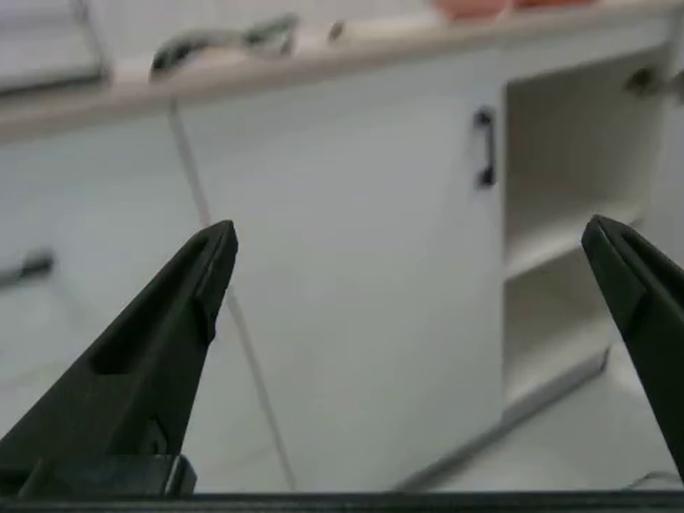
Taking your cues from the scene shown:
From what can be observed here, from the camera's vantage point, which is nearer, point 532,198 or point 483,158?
point 483,158

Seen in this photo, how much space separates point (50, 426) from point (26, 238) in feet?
1.406

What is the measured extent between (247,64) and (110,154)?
14.8cm

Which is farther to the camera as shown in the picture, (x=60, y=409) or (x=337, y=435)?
(x=337, y=435)

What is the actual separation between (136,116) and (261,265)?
19.2cm

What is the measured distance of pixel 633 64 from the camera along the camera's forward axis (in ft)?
2.526

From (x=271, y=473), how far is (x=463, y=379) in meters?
0.332

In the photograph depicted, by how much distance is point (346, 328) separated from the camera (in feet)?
2.008

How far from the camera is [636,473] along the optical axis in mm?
800

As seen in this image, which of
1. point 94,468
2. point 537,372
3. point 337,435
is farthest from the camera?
point 537,372

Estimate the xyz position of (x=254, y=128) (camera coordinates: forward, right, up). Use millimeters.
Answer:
(475, -87, 128)

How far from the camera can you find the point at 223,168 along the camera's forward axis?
47.7cm

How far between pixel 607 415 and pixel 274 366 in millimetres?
739

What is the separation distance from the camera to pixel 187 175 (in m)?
0.466

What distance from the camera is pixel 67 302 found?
0.463 m

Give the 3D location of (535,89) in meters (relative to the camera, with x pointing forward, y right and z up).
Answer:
(0.963, 0.410, 0.358)

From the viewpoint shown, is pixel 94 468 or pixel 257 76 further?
pixel 257 76

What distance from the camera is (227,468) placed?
604mm

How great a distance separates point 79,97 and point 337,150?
24.2 cm

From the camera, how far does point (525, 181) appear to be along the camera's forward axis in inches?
40.34

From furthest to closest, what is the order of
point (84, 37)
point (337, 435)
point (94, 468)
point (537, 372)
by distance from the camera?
point (537, 372) > point (337, 435) > point (84, 37) > point (94, 468)

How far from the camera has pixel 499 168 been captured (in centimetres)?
63.6

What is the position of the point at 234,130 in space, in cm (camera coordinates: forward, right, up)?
(46.8, -10.5, 12.4)
